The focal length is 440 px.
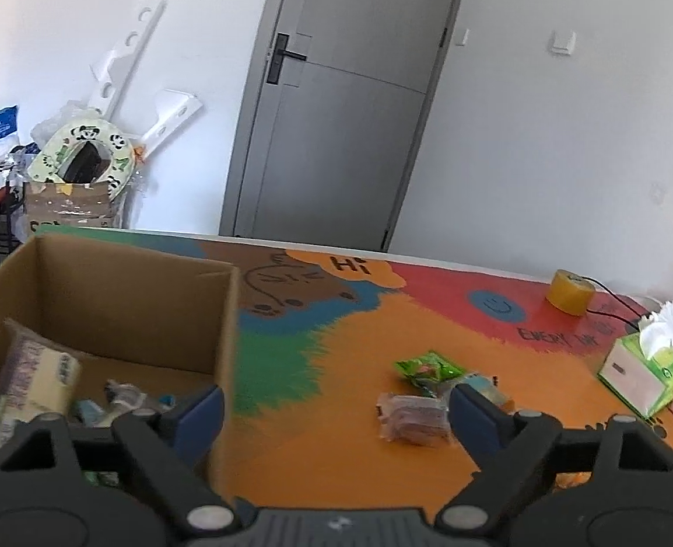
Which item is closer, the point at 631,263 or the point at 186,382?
the point at 186,382

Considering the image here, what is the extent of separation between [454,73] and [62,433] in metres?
2.036

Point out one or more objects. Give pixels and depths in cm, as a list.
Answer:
- pinkish pack (412, 414): 31.6 cm
- green pack (427, 367): 37.8 cm
- grey door (349, 72): 181.9 cm
- open cardboard box (69, 272): 26.8 cm

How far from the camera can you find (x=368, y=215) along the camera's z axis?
2.189 m

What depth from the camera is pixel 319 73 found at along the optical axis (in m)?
1.787

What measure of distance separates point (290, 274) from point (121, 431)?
450 mm

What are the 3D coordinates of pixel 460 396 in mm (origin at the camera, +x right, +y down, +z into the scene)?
(40, 40, 133)

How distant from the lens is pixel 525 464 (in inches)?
2.90

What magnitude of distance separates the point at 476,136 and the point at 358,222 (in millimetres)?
794

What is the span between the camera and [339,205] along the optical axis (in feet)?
6.965

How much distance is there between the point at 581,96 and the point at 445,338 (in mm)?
1057

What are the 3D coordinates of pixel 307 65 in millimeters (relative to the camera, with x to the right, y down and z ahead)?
(-130, -916, 1760)

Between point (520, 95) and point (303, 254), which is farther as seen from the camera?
point (520, 95)

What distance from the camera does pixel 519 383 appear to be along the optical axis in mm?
430

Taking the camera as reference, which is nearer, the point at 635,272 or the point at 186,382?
the point at 186,382

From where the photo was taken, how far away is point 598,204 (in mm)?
1029

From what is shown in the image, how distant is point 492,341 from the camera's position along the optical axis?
499mm

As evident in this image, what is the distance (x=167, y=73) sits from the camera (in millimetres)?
1611
